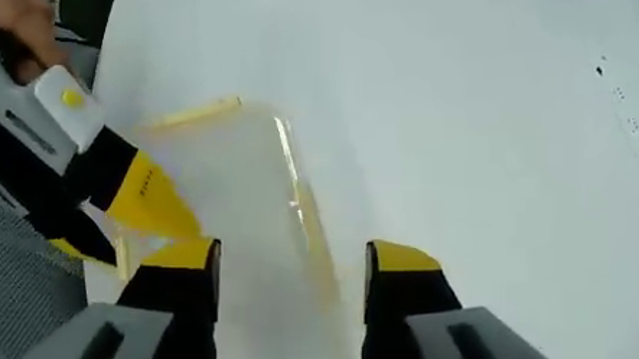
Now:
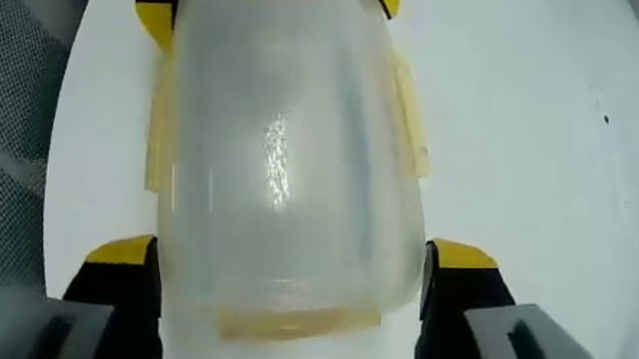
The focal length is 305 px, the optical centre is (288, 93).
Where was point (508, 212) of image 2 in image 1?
[501, 199]
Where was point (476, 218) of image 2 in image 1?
[464, 212]
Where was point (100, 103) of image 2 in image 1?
hidden
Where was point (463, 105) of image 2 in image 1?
[430, 109]
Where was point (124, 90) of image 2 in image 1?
hidden
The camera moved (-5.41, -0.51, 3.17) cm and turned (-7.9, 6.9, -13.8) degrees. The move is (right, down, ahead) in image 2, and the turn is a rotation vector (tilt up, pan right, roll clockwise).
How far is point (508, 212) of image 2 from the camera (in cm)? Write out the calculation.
In image 1: (501, 199)
Lens distortion: too large to triangulate
Depth by eye: about 18.1 cm
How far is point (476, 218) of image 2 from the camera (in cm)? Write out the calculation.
In image 1: (464, 212)
Lens distortion: too large to triangulate
Depth by eye: about 18.0 cm
